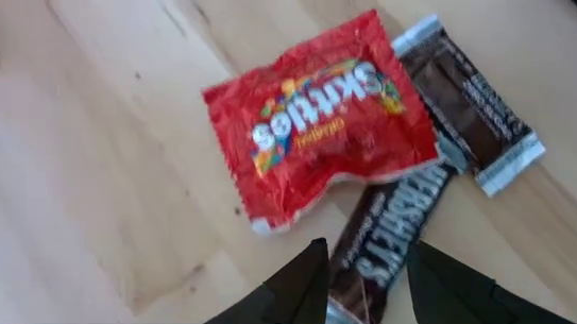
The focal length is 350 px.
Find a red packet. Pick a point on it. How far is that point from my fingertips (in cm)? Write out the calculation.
Where the fingertips would meet: pixel (369, 254), depth ≈ 11.0 cm
Red packet: pixel (319, 117), depth ≈ 13.0 cm
Ahead = object depth - fingertip depth = 13.0 - 11.0 = 2.0 cm
Right of the fingertips ≈ -1.7 cm
Down from the fingertips ≈ -4.8 cm
Straight-line distance = √(ahead² + right² + down²) = √(2.0² + (-1.7)² + (-4.8)²) = 5.5 cm
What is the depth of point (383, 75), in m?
0.136
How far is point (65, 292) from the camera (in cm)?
13.5
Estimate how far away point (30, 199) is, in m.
0.142
